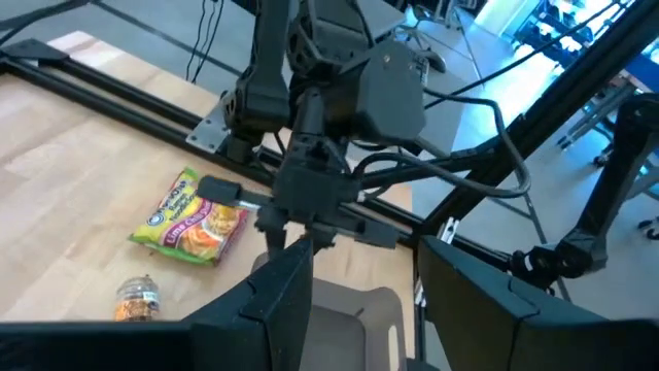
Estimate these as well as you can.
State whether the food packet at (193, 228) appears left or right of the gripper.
left
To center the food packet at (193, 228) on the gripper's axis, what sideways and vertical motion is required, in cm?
left by 18.7 centimetres and down by 13.4 centimetres
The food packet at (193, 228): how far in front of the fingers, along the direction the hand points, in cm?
about 28.1 centimetres
